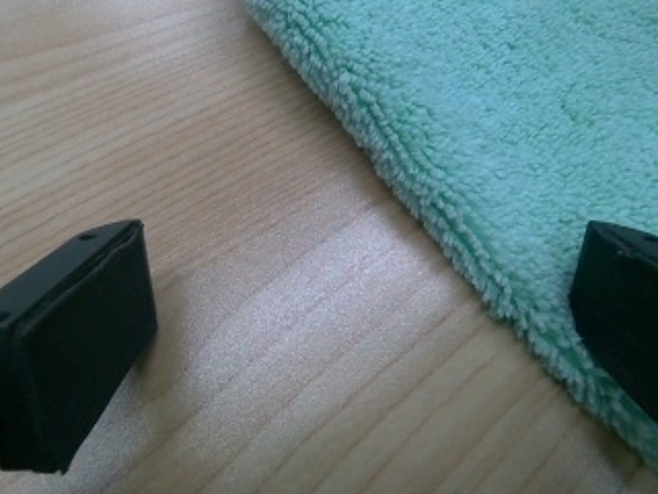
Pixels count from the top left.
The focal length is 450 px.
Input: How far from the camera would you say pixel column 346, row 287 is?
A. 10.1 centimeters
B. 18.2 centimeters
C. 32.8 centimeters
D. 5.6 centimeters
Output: A.
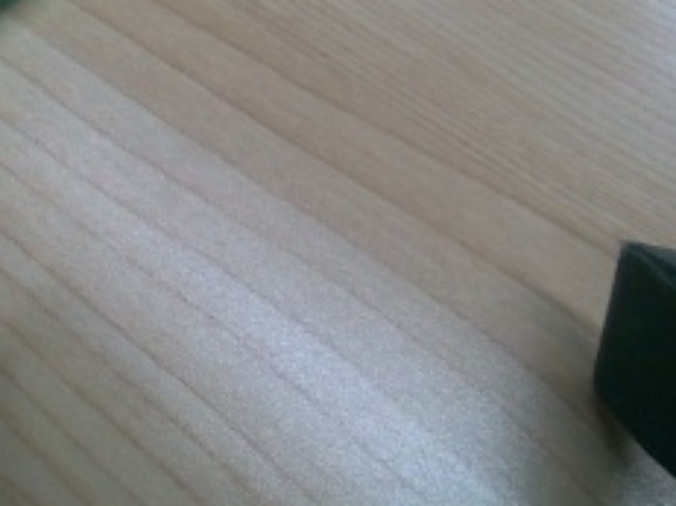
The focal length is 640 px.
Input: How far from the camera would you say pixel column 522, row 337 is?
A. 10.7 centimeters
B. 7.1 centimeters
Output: A.
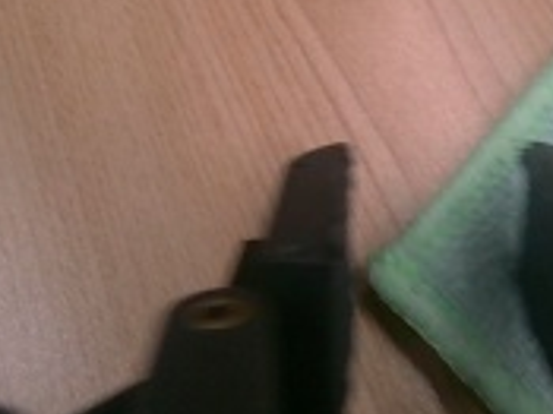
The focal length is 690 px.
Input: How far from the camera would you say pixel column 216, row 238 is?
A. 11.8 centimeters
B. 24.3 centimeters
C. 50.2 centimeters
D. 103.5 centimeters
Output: A.
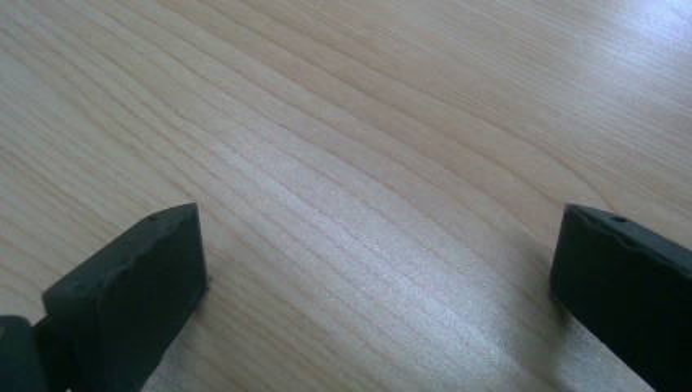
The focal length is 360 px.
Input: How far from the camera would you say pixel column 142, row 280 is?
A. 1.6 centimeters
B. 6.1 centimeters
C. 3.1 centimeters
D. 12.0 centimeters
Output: B.
